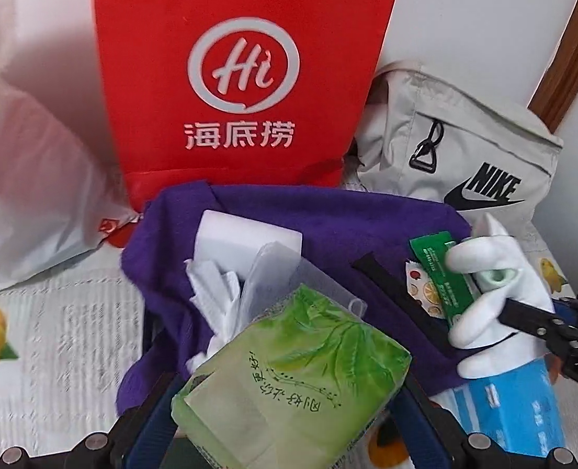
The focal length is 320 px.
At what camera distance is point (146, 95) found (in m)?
0.22

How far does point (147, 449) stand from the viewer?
6.7cm

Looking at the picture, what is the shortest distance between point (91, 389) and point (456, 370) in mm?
307

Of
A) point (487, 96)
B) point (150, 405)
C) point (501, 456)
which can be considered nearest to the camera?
point (501, 456)

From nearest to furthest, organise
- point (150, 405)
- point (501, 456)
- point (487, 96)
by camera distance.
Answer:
point (501, 456) → point (150, 405) → point (487, 96)

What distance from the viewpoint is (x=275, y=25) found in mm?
203

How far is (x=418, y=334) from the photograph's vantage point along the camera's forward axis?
27.0cm

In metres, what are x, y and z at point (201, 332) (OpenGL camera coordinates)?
(-0.067, -0.074, -0.231)

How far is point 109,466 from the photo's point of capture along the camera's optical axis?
0.05 m

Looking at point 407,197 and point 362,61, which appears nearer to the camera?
point 362,61

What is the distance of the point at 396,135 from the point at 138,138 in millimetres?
270

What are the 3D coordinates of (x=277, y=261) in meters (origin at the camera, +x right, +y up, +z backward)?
(-0.008, -0.019, -0.232)

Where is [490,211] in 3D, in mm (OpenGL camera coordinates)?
(269, 42, -371)

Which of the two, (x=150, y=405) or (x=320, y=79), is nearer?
(x=150, y=405)

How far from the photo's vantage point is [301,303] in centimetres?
11.5

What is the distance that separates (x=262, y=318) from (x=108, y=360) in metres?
0.18

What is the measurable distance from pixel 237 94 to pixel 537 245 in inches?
20.39

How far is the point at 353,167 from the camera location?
0.42 meters

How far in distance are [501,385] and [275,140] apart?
0.28m

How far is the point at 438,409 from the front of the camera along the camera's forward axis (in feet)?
0.26

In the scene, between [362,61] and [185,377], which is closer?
[185,377]

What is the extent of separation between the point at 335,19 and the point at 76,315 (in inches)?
12.61

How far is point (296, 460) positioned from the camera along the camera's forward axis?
7.1 cm
